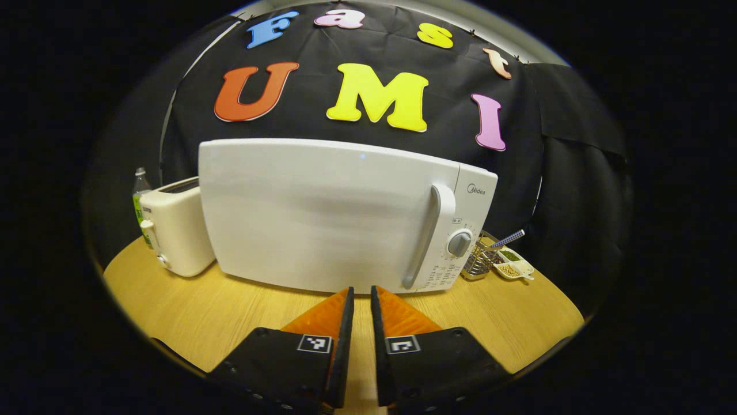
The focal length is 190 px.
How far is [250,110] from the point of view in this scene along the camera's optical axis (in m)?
0.437

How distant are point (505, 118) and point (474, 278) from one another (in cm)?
76.1

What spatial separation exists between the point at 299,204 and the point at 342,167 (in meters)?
0.063

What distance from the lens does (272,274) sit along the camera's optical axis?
223 mm

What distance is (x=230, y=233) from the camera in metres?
0.191

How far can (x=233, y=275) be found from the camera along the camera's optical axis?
0.224 m

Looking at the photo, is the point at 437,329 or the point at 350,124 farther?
the point at 350,124

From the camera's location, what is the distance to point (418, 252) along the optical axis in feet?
0.729

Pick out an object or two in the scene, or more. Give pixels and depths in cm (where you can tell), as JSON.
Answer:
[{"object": "pale wooden worktop", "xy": [230, 311], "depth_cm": 17.0}, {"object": "white box-shaped microwave oven", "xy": [339, 213], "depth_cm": 19.3}, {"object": "clear bottle", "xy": [139, 193]}, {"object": "wire basket", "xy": [479, 262]}, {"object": "grey round dial", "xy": [459, 244], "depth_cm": 21.8}, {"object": "cream toaster", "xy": [173, 233]}]

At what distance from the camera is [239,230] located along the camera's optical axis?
0.626 ft

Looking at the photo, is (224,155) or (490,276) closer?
(224,155)

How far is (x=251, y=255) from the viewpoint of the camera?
0.207 metres

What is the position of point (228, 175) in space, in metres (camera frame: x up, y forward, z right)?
(0.044, 0.162, -0.153)

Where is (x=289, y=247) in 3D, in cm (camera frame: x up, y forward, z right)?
(-5.1, 20.6, -9.1)

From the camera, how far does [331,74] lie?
1.504ft

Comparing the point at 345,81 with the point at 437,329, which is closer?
the point at 437,329

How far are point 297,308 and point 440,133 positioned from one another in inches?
26.76
